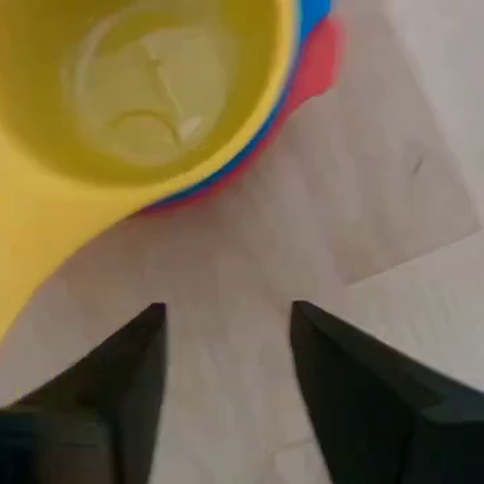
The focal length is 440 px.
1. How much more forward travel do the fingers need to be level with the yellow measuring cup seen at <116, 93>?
2.7 centimetres ahead.
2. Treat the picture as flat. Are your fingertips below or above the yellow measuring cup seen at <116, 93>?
In the picture, the fingertips are below the yellow measuring cup seen at <116, 93>.
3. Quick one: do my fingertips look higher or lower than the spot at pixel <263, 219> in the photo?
The fingertips are lower in the photo.
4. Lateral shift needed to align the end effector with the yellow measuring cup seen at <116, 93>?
For the yellow measuring cup seen at <116, 93>: 2.8 centimetres left.
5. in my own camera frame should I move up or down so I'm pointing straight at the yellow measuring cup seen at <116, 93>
Nudge it up.
